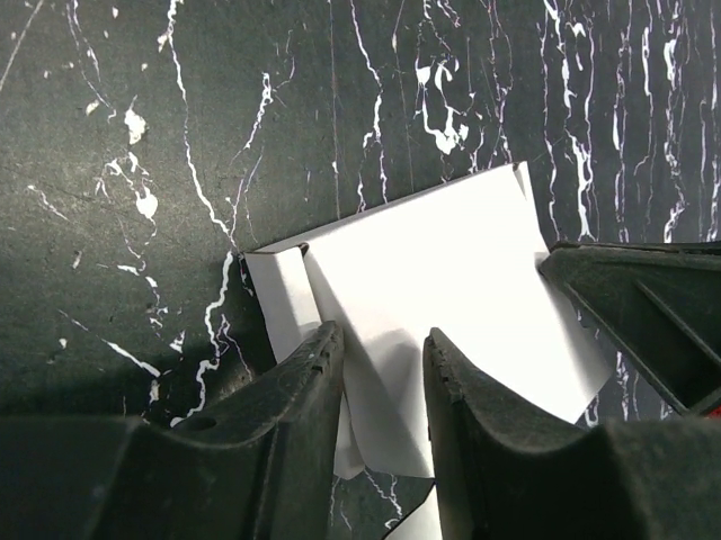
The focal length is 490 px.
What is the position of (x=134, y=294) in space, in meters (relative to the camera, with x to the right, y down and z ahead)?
(-0.064, 0.007, 0.142)

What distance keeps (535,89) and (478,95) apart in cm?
5.4

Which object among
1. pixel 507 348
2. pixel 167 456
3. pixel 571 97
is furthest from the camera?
pixel 571 97

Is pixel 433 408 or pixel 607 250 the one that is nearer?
pixel 433 408

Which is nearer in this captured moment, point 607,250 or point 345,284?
point 345,284

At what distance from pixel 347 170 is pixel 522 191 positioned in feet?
0.29

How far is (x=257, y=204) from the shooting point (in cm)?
16.5

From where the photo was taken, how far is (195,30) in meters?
0.15

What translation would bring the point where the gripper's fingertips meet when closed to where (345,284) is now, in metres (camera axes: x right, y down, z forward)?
(-0.011, -0.015, 0.001)

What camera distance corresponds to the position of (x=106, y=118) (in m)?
0.14

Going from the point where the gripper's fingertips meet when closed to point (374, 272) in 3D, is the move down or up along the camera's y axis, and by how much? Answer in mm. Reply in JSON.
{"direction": "up", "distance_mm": 18}

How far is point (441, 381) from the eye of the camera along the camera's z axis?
0.10 metres

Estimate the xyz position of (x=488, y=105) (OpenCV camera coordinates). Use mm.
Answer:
(65, -83, 241)

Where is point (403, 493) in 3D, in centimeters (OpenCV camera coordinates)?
(1.9, 9.7, 20.9)

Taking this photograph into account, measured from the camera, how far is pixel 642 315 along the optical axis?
18.9cm

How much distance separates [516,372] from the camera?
18.0 cm

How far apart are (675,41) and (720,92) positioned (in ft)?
0.45

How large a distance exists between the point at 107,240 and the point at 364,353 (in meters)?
0.08

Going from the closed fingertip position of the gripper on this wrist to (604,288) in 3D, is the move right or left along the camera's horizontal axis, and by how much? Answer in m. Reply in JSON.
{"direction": "right", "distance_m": 0.094}

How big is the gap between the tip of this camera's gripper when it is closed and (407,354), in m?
0.01

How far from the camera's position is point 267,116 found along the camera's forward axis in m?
0.17

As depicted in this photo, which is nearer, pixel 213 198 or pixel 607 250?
pixel 213 198

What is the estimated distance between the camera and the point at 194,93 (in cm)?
15.1

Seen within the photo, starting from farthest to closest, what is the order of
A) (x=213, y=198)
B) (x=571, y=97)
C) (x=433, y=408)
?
(x=571, y=97) → (x=213, y=198) → (x=433, y=408)

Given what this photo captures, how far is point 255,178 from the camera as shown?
6.46 inches

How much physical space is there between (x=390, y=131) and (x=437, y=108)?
1.28 inches
